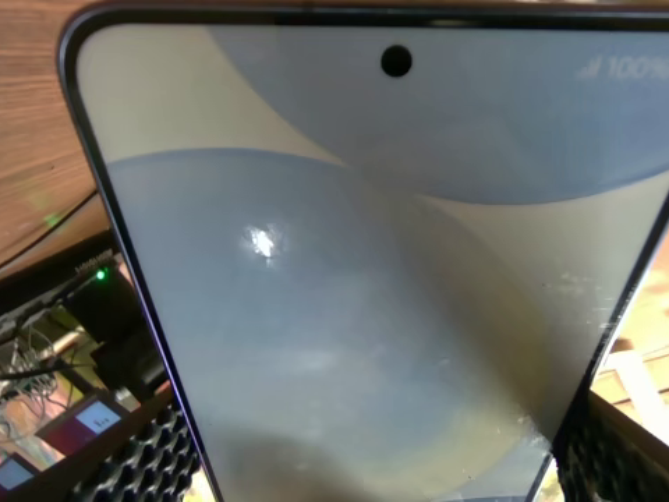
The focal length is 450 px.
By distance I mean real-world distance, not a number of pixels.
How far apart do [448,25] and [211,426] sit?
8.2 centimetres

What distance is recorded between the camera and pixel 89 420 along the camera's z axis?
1446mm

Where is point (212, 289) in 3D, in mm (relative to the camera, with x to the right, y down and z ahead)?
(-20, 6, 75)

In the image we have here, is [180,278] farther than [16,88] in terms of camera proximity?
No

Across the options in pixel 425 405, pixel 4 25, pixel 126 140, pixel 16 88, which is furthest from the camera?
pixel 16 88

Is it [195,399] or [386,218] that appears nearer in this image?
[386,218]

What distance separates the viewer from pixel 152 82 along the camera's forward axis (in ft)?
0.194

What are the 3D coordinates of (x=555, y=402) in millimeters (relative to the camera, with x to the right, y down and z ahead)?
(40, 27, 79)

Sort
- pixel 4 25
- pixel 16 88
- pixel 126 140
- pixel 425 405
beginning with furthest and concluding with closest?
pixel 16 88 → pixel 4 25 → pixel 425 405 → pixel 126 140

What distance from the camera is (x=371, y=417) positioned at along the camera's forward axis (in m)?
0.087

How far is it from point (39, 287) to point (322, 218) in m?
0.450

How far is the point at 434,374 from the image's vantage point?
0.262 ft

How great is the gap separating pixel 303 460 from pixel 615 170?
0.079 m

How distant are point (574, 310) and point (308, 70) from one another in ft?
0.177

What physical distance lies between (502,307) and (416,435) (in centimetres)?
3.4

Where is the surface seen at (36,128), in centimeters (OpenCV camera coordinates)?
(-14.3, -5.9, 22.6)

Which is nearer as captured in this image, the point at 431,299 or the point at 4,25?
the point at 431,299

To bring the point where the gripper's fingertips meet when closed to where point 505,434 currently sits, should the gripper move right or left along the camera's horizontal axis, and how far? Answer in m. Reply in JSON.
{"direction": "right", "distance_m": 0.027}

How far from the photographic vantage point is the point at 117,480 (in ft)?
0.229

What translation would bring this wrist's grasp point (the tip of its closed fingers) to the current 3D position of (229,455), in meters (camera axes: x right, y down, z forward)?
(-0.027, 0.009, 0.001)

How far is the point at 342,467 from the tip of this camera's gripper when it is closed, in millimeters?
12

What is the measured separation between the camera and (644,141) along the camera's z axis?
0.056 metres

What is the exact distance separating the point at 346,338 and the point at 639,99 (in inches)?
2.16

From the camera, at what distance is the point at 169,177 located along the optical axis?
6.6 cm

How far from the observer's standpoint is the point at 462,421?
8.5cm

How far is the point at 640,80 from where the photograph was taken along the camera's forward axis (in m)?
0.052

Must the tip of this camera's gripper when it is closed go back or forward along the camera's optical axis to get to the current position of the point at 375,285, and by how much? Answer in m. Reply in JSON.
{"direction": "back", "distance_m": 0.023}
